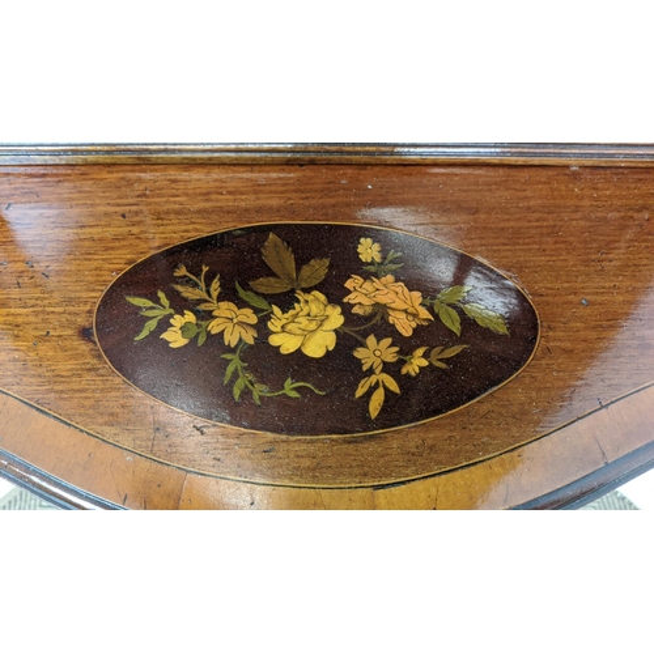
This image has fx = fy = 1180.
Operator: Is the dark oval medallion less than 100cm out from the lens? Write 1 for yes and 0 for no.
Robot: 1
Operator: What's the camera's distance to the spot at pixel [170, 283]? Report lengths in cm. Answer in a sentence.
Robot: The depth is 67.1cm.
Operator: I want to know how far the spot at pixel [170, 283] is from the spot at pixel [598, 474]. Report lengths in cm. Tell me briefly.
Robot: About 25.8cm.
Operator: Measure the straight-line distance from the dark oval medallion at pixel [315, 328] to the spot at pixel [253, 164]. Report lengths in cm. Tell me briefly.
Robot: About 15.0cm, straight-line.
